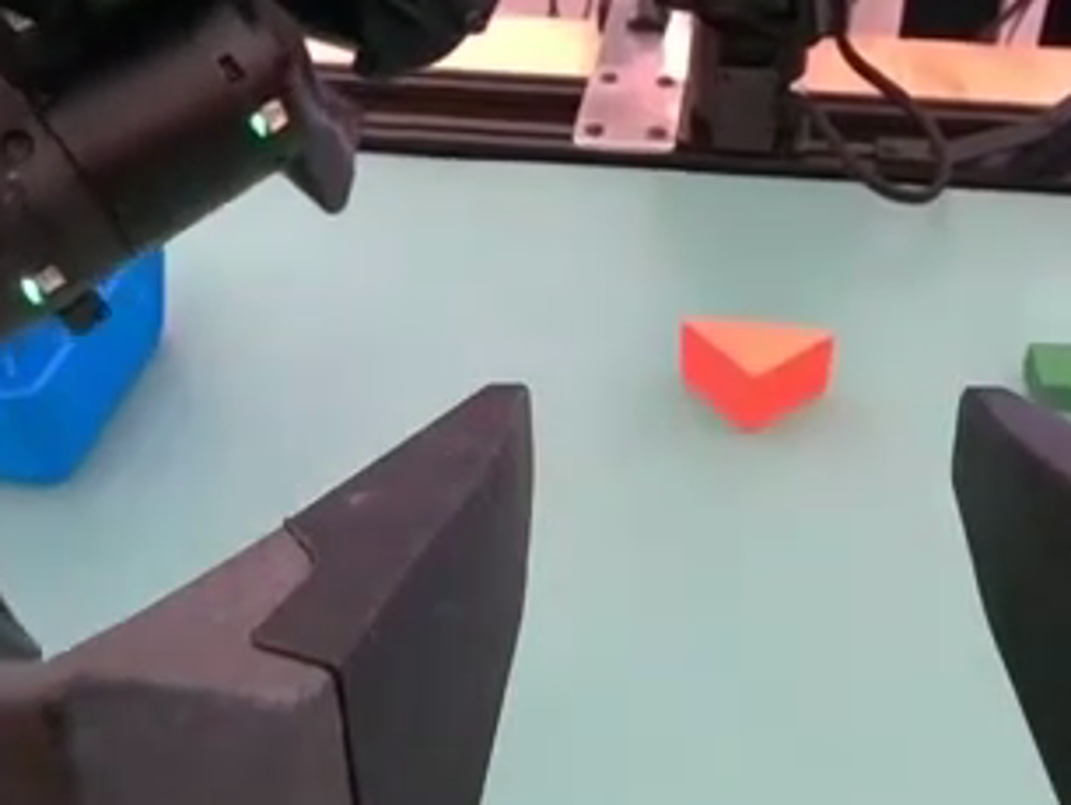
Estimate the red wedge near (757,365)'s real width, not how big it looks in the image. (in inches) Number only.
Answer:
1.6
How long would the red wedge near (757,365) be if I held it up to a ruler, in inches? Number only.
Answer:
2.2
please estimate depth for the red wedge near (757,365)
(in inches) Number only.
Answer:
16.6
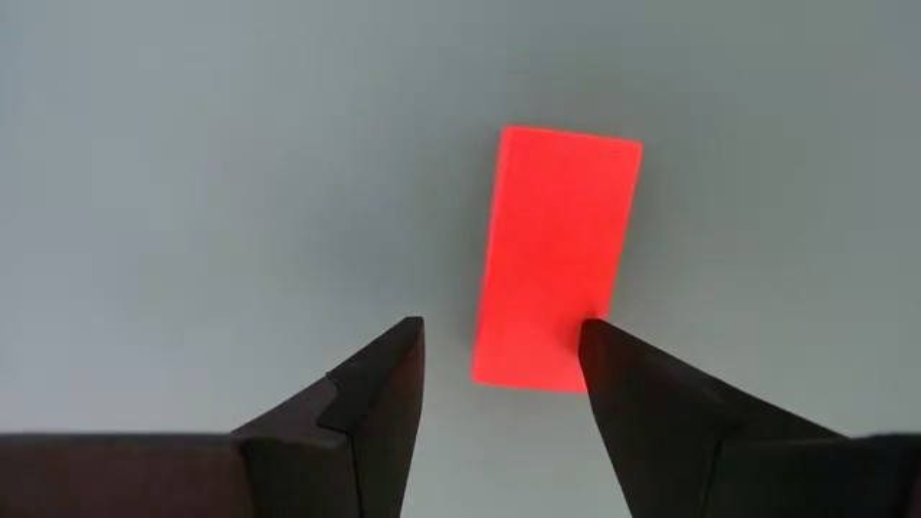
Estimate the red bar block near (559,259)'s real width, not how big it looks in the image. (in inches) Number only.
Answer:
1.3
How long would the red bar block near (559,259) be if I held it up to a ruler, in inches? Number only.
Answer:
2.5
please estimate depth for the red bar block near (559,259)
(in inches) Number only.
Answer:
4.4
